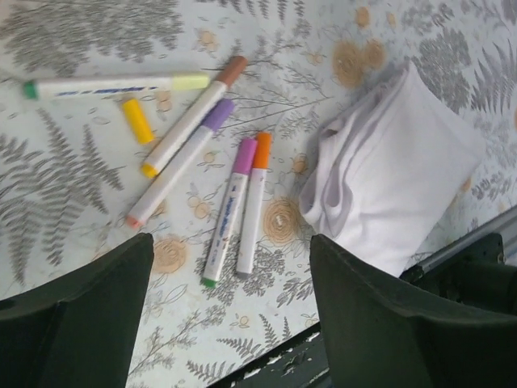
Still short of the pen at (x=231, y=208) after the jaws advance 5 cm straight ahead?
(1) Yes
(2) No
(1)

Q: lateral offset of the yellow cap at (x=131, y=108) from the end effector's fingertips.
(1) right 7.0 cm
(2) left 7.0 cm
(2)

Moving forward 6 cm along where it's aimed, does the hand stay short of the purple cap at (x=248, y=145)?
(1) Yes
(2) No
(1)

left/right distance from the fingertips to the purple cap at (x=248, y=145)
Right 1.2 cm

